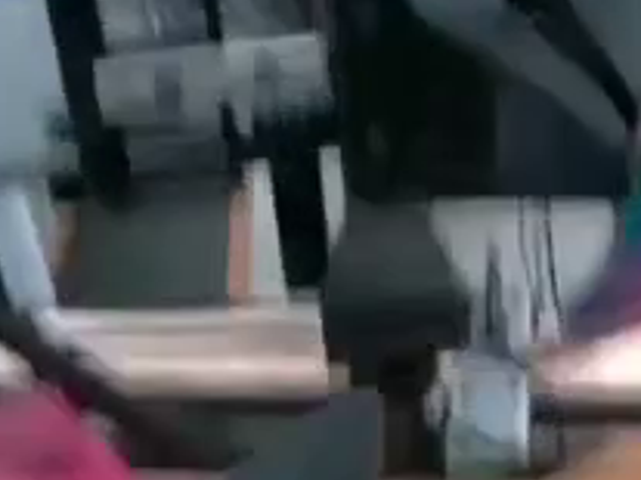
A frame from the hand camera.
What's the range from the camera to point (35,106)? Roughly is fine. Use a full sentence.
From the viewpoint of this photo, point (35,106) is 101cm away.
Could you estimate how far point (611,456) is from the camera? Roughly is fine. Use a full sentence.
Looking through the camera, point (611,456) is about 61cm away.
Guess how far point (462,397) is from the lens. Roughly is fine. Use a full sentence.
The estimated depth of point (462,397) from the camera is 65cm.
Quick one: depth of point (202,13)? Roughly is fine. Use a full sentence.
The distance from the camera to point (202,13) is 22cm.
